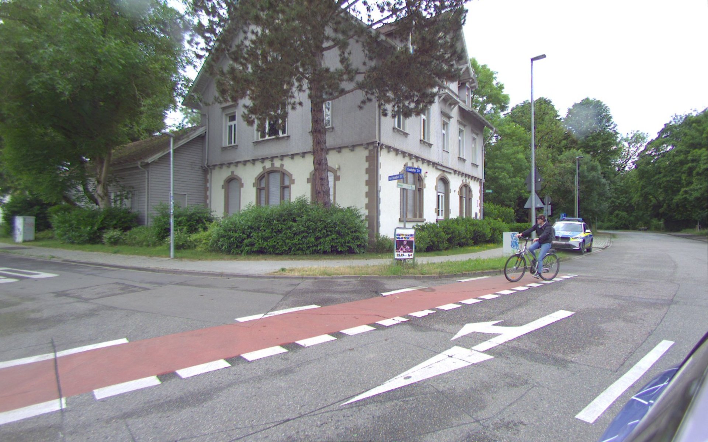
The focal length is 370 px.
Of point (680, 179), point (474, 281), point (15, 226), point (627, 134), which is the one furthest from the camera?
point (627, 134)

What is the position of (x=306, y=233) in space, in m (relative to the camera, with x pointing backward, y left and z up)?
(-13.40, 1.57, -0.59)

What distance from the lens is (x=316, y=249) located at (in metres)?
13.8

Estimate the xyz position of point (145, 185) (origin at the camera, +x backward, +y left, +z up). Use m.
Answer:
(-21.04, 11.73, 1.76)

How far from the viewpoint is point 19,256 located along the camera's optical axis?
630 inches

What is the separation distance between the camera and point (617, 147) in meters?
54.6

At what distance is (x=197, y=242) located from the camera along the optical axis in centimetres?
1522

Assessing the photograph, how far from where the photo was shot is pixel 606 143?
54.9 m

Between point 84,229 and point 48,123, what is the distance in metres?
5.20

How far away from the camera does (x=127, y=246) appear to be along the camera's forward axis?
56.2ft

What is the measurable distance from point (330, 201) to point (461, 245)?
7217 mm

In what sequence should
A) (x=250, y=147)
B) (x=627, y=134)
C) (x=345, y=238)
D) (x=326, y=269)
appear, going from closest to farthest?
1. (x=326, y=269)
2. (x=345, y=238)
3. (x=250, y=147)
4. (x=627, y=134)

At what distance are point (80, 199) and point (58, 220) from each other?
1594 mm

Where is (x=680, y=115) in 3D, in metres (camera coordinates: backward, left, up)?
(-75.27, -68.21, 20.14)

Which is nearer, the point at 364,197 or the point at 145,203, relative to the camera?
the point at 364,197

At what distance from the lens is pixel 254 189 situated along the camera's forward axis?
21032 mm

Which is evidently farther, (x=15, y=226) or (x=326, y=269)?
(x=15, y=226)

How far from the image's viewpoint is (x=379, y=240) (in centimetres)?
1471

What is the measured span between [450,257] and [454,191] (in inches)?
426

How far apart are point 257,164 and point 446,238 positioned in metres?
11.2

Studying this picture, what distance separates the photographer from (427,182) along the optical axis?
68.7ft

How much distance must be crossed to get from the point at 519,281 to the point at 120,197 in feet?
71.4

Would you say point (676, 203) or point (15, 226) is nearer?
point (15, 226)
